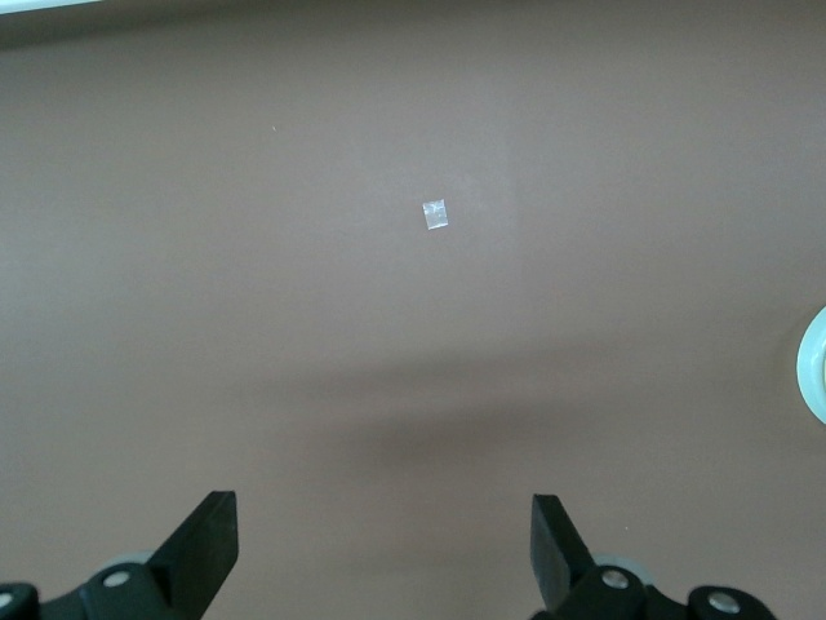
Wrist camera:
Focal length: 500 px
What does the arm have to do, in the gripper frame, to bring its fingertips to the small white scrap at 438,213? Right by 3.4 cm, then up by 14.2 cm, then forward by 42.5 cm.
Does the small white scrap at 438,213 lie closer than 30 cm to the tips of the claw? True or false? False.
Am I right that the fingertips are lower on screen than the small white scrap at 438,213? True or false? True.
